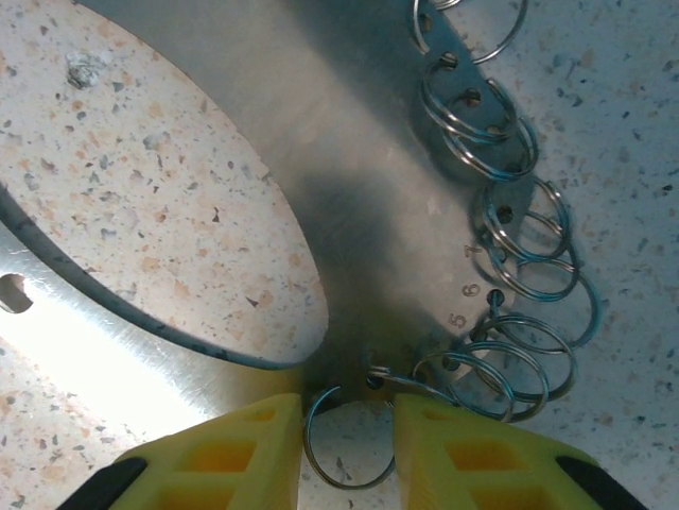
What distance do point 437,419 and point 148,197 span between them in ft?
0.256

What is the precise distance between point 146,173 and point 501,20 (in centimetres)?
8.8

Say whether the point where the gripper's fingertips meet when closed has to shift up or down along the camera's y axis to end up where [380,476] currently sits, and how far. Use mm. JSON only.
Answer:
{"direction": "down", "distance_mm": 19}

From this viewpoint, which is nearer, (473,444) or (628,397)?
(473,444)

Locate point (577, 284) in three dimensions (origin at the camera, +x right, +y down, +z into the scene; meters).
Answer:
(0.058, 0.006, 0.101)

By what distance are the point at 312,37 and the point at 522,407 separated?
0.331 ft

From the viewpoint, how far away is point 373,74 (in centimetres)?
9.3

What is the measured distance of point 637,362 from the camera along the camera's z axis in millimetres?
103

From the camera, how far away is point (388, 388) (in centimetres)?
10.0

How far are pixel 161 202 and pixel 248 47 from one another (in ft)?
0.131

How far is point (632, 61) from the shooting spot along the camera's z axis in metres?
0.096

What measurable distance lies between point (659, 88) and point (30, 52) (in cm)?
14.4

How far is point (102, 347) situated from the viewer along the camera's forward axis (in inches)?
3.82

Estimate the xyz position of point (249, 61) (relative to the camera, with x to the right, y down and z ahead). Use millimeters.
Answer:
(-20, -44, 93)

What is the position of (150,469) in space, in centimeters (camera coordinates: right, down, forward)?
(-2.8, 3.1, 6.1)

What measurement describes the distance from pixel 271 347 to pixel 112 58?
0.244ft

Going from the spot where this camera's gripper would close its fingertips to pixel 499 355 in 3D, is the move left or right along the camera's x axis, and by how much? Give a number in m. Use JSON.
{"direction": "right", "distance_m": 0.037}

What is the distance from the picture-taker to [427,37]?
0.299ft

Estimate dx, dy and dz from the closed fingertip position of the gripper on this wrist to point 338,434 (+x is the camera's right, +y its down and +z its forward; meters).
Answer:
(-0.002, 0.008, 0.008)

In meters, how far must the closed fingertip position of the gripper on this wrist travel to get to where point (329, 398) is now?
0.008

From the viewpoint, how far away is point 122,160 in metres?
0.094

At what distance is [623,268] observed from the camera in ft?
0.330

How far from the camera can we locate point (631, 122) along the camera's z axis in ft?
0.320

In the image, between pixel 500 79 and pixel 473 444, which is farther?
pixel 500 79
